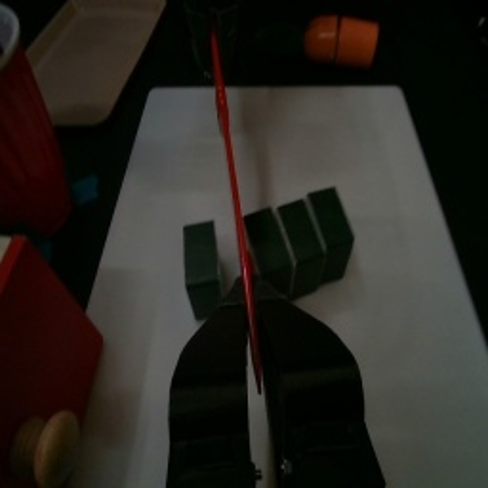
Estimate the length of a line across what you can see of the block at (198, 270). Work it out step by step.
True span: about 1.8 cm
Opposite edges: (185, 271), (217, 270)
Apparent span = sqrt((217 - 185)^2 + (271 - 270)^2) = 32 px
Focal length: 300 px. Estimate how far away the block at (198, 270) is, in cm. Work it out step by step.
Depth = focal length * true span / apparent span = 300 * 1.8 / 32 = 16.9 cm
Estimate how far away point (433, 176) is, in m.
0.231
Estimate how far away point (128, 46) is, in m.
0.338
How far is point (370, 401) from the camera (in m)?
0.163
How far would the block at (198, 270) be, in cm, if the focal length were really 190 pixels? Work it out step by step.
Depth = focal length * true span / apparent span = 190 * 1.8 / 32 = 10.7 cm
